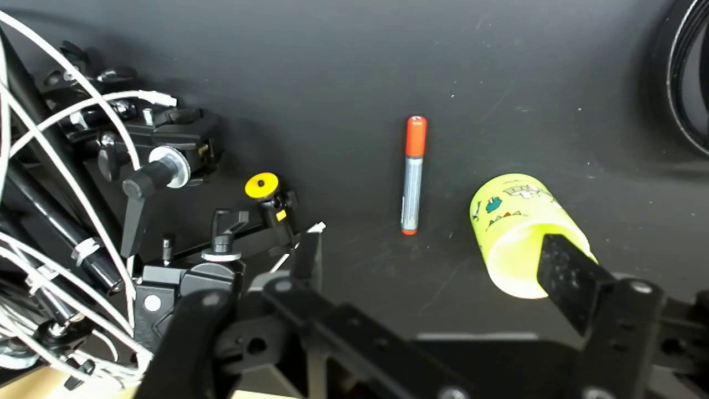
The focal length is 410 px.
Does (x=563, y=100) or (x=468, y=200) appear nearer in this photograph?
(x=563, y=100)

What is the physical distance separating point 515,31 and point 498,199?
0.493 feet

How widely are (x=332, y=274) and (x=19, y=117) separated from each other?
336mm

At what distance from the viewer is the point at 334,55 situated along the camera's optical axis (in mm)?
377

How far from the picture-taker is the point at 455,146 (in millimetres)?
412

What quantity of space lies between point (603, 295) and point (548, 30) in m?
0.309

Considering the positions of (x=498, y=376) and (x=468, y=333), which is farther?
(x=468, y=333)

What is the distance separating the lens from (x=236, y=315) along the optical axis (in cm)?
10.9

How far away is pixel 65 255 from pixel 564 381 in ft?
1.456

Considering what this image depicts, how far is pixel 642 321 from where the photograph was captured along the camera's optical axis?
9.3 cm

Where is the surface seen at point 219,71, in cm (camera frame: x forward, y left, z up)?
(39.0, 13.1, 12.5)

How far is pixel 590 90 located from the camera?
0.378 metres

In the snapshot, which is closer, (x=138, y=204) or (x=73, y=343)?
(x=138, y=204)

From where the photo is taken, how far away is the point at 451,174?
1.401ft

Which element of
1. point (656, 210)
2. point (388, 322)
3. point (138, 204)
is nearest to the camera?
point (138, 204)

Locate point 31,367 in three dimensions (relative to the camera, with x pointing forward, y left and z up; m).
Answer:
(0.342, 0.273, -0.140)

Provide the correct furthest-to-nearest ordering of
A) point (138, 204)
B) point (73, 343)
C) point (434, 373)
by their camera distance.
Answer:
1. point (73, 343)
2. point (138, 204)
3. point (434, 373)

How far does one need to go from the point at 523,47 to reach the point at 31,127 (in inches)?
16.17

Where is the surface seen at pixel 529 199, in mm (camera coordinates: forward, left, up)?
(367, -156, 2)

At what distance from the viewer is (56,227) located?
370 mm

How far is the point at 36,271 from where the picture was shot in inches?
13.15

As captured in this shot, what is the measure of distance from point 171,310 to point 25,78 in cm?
21.8

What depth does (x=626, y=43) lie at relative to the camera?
14.08 inches
